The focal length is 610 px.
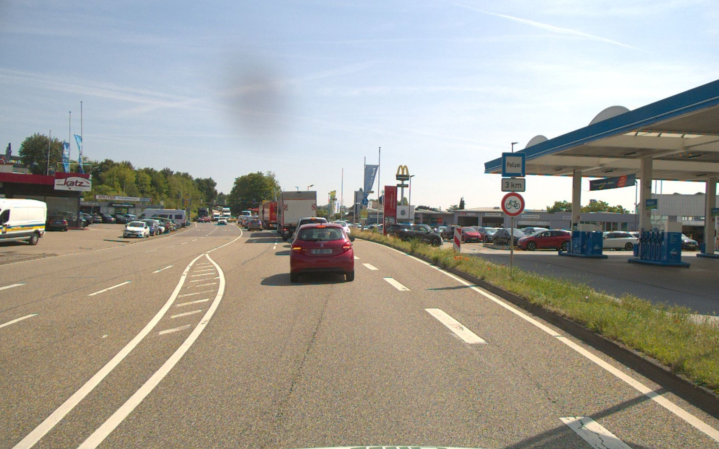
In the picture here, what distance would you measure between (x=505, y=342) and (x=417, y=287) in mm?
6458

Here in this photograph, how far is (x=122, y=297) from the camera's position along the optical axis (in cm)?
1321

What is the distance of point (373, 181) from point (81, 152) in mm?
29043

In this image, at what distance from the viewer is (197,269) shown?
2073cm

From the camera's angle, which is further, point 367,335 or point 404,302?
point 404,302

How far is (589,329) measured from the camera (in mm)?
7910

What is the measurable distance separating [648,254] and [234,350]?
26.3m

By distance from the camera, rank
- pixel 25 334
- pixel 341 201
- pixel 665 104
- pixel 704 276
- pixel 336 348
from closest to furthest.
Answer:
pixel 336 348 → pixel 25 334 → pixel 665 104 → pixel 704 276 → pixel 341 201

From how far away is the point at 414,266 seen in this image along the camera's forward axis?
68.8ft

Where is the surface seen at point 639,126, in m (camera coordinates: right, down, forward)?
(9.81, -3.26, 21.22)

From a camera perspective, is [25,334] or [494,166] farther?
[494,166]

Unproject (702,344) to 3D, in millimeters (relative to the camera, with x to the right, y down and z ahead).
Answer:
(3697, 1236, 6540)

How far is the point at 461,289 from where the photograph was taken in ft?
44.1

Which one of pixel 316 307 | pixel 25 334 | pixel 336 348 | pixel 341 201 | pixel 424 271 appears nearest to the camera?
pixel 336 348

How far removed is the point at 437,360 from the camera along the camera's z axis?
6.67m

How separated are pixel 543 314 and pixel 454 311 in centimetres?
147

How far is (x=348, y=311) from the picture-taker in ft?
34.3

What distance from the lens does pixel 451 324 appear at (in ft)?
29.5

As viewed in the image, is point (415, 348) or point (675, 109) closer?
point (415, 348)

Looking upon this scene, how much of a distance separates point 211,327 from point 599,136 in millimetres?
19738

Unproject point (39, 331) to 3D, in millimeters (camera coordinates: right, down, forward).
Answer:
(-4775, 1521, 9155)

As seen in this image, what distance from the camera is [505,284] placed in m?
12.8

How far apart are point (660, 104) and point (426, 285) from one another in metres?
11.2
